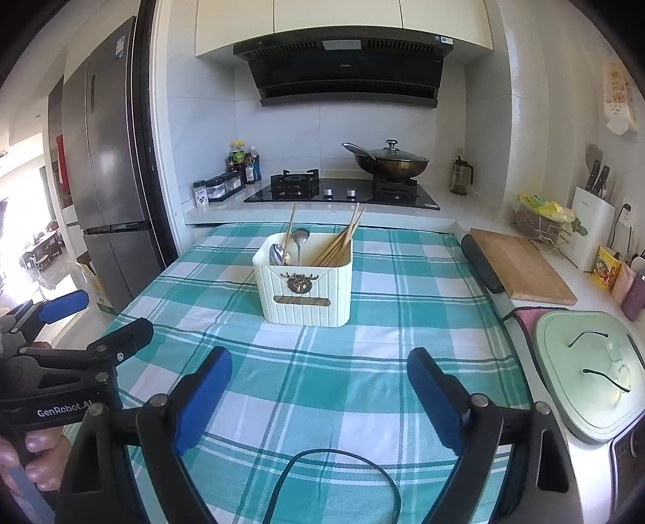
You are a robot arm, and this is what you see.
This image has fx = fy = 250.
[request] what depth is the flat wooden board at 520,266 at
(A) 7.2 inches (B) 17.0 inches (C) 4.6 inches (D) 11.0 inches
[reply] (B)
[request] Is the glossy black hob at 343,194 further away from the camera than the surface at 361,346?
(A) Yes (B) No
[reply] (A)
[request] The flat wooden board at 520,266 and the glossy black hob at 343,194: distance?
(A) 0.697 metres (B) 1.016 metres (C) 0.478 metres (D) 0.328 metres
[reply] (A)
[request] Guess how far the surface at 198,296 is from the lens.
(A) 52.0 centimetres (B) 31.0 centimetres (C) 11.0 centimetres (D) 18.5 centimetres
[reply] (A)
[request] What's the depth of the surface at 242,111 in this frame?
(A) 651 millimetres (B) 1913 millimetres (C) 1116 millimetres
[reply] (C)
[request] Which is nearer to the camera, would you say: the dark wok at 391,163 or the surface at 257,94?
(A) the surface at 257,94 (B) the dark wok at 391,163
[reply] (B)
